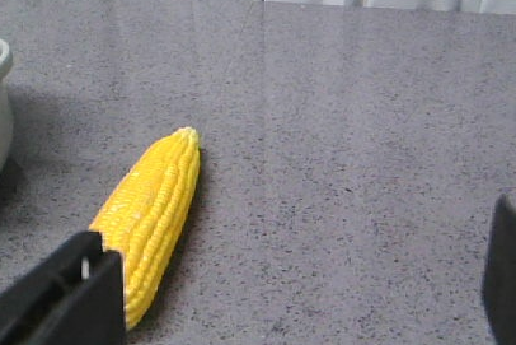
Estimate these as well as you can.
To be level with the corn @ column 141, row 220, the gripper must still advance 220 millimeters.
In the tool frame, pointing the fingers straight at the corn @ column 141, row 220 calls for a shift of 90 millimeters left and 125 millimeters down.
